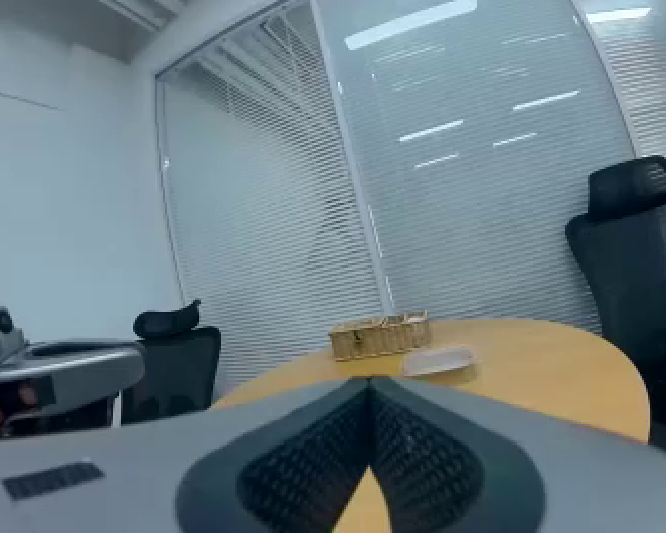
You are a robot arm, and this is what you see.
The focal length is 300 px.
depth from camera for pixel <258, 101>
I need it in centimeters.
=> 135.5 cm.
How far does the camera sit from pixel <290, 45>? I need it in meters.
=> 1.252 m.
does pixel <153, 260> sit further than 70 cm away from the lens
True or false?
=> True.
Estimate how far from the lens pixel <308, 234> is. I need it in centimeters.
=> 133.8 cm.
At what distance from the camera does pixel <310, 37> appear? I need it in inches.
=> 47.5 in.
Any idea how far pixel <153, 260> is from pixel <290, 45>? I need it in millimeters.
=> 1367 mm.
